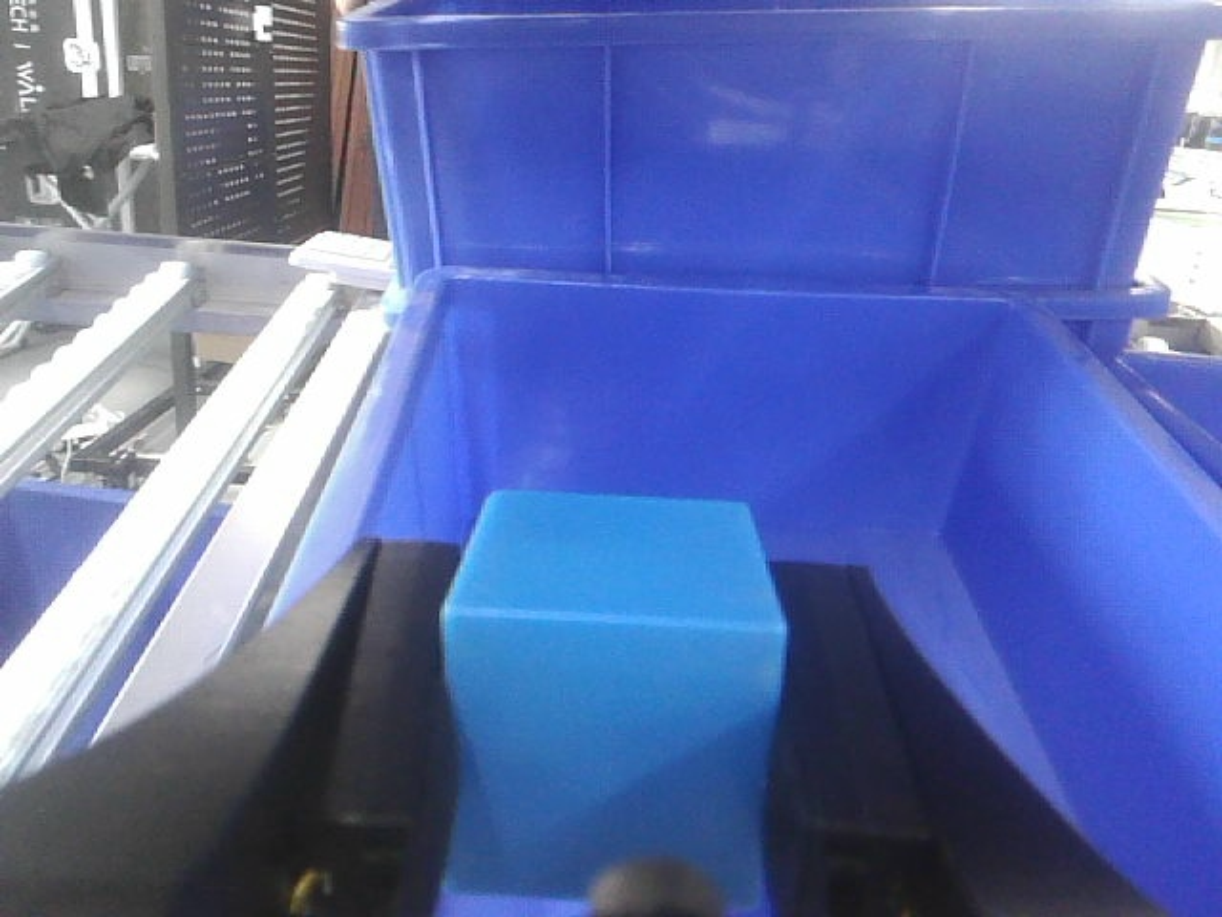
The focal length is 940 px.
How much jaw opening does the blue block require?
About 3.3 centimeters

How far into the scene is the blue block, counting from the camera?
About 9.7 centimeters

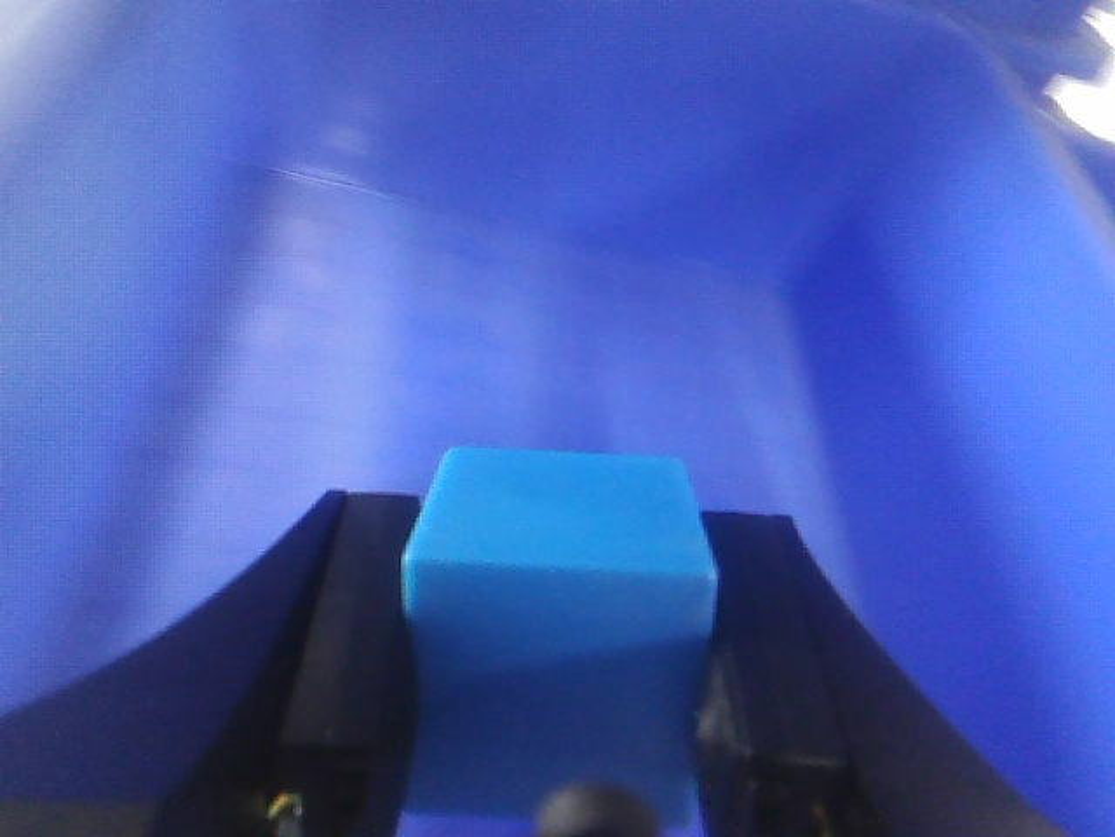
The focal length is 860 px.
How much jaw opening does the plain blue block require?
About 3.2 centimeters

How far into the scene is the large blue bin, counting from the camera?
About 44.2 centimeters

